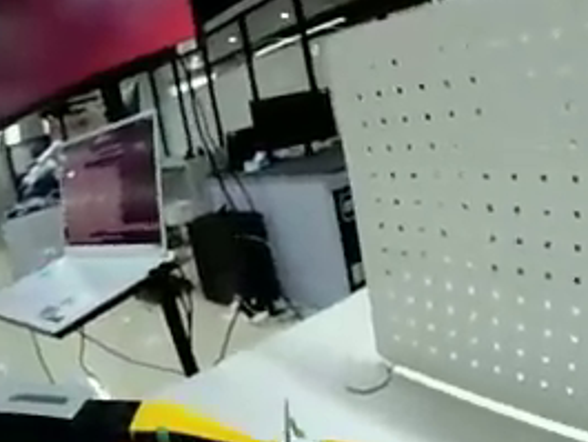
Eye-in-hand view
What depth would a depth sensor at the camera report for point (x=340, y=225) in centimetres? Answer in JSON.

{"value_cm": 235}

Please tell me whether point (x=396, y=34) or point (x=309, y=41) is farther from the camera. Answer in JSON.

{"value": "point (x=309, y=41)"}

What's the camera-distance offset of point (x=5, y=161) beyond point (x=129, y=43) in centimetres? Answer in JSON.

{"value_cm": 415}

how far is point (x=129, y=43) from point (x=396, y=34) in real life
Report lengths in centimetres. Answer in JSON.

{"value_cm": 41}

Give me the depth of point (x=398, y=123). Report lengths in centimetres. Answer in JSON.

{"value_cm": 41}

